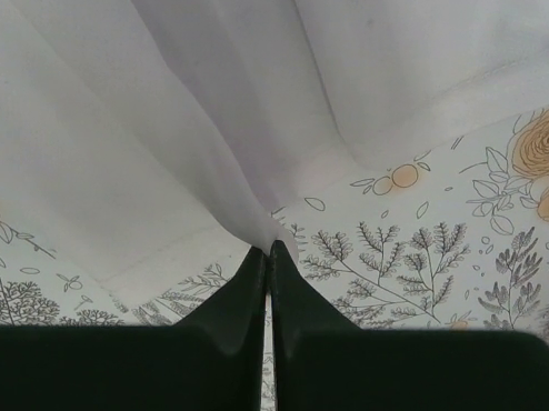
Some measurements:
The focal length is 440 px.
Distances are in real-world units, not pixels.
Measured point to point, the point at (209, 96) and the point at (125, 29) are 33 mm apart.
The depth of the point at (167, 320) exceeds that of the point at (208, 116) by 77 mm.
distance from the point at (292, 324) to the point at (366, 304) is roughly 176 mm
Seen from the camera, the point at (292, 324) lies at a depth of 76 mm.
From the camera's viewpoint, the closer of the point at (366, 304) and the point at (209, 96) is the point at (209, 96).
The range from the camera to the point at (125, 29) is 126 mm.
From the lens, the point at (535, 296) is about 262 mm away.
Measured in 3D, the distance from the point at (167, 320) to the point at (208, 116) is 122 mm.
